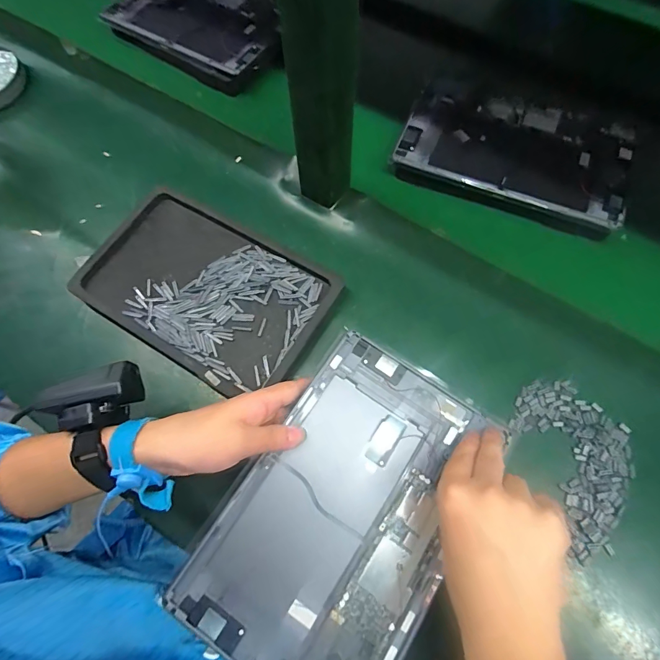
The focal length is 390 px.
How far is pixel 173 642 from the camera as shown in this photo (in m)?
0.28

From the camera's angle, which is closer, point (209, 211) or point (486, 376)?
point (486, 376)

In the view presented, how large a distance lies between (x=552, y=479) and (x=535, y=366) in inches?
3.99

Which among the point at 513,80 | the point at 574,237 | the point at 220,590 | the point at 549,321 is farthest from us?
the point at 513,80

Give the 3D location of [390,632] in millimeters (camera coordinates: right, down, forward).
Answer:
(44, 221, 284)

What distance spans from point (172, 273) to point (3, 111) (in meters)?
0.36

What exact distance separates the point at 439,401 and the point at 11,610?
30.6cm

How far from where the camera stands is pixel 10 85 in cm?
51.4

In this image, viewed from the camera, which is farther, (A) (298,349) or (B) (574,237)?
(B) (574,237)

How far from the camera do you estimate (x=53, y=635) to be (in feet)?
0.72

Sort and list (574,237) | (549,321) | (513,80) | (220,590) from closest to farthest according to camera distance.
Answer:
(220,590), (549,321), (574,237), (513,80)

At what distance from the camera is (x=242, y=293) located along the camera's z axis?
396 mm

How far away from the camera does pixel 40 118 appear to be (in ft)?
1.68

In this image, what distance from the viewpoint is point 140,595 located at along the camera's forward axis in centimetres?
28.1

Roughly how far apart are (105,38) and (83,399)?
553 mm

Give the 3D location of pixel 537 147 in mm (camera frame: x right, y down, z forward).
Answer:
(241, -212, 452)

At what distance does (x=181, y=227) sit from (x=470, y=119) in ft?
1.19

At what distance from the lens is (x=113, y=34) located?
1.795ft

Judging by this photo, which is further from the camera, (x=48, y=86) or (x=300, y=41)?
(x=48, y=86)

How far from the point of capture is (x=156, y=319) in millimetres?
389

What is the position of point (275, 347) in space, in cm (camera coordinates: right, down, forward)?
(-5.3, 1.7, 37.7)

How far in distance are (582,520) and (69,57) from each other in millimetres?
829

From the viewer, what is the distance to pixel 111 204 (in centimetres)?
46.2
